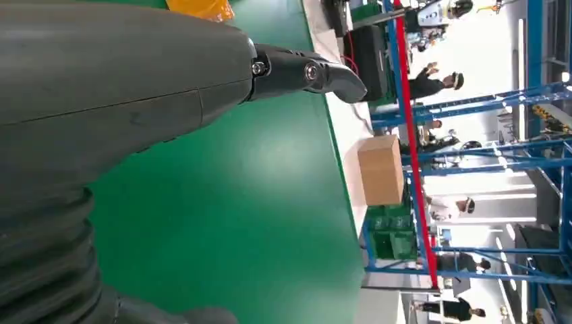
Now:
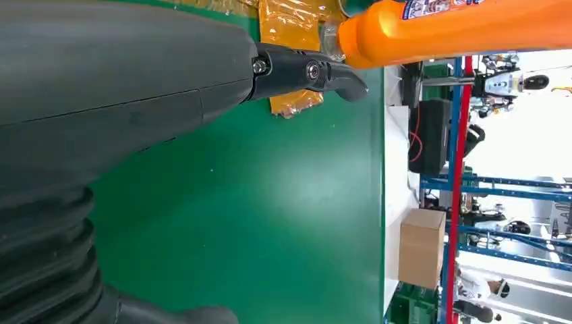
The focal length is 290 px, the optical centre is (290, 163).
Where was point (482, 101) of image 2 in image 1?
[419, 36]
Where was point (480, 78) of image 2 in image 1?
[413, 14]
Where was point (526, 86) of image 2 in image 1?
[454, 12]
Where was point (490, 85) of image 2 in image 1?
[423, 18]
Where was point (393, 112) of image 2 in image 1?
[321, 39]
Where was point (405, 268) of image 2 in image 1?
[369, 191]
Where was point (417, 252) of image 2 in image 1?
[377, 174]
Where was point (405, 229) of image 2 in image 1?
[362, 156]
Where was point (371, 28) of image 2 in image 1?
out of view
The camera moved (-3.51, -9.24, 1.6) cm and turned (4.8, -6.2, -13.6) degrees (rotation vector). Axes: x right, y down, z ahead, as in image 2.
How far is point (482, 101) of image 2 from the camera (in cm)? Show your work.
In image 1: (419, 36)
Lens distortion: small
With the camera's turn undone = (419, 36) rotated by (-4.8, 6.2, 13.6) degrees = (479, 95)
Parallax in y = 95 - 101 = -6 px, too small to triangulate
Estimated depth ~ 350.7 cm
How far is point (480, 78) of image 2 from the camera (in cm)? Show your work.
In image 1: (413, 14)
Lens distortion: small
With the camera's turn undone = (413, 14) rotated by (-4.8, 6.2, 13.6) degrees = (477, 73)
Parallax in y = 73 - 78 = -5 px, too small to triangulate
Estimated depth ~ 331.7 cm
